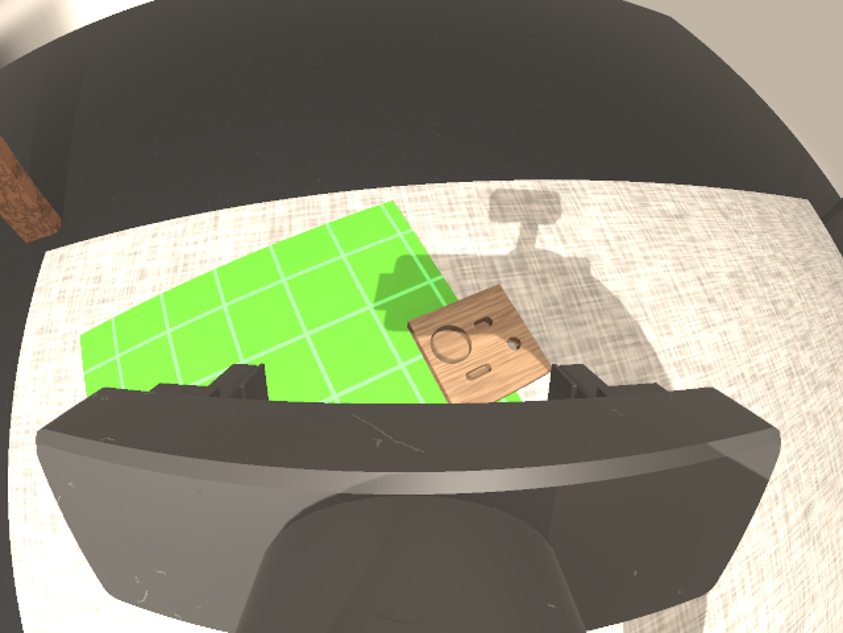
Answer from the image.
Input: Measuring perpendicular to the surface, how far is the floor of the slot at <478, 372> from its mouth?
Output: ~8 millimetres.
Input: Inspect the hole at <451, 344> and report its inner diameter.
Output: ~33 millimetres.
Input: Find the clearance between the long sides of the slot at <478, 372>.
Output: ~8 millimetres.
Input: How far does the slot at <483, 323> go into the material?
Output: ~10 millimetres.
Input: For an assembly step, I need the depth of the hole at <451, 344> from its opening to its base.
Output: ~9 millimetres.
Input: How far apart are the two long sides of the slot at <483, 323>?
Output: ~9 millimetres.
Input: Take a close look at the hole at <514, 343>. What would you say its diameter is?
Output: ~12 millimetres.
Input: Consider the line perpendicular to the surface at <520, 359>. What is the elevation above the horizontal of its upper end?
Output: ~90 deg.
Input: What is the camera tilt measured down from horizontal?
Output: ~63 deg.
